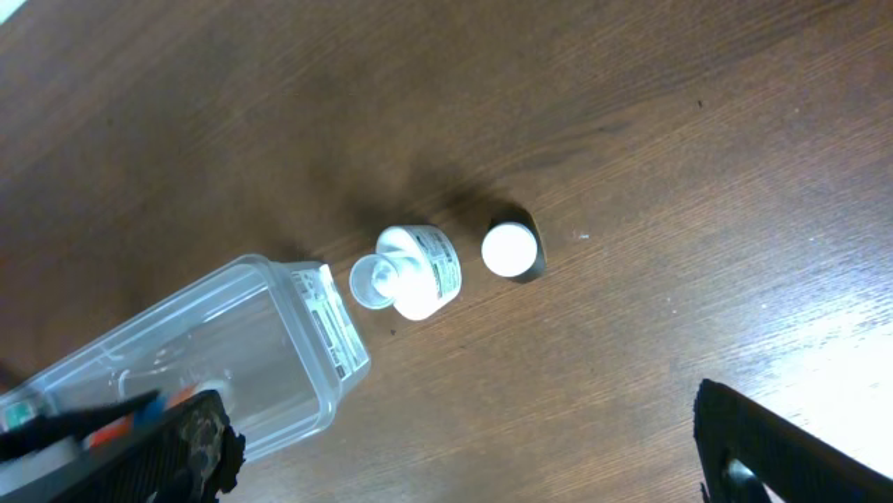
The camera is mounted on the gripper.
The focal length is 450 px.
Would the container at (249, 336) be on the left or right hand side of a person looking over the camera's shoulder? left
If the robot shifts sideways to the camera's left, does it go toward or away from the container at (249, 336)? toward
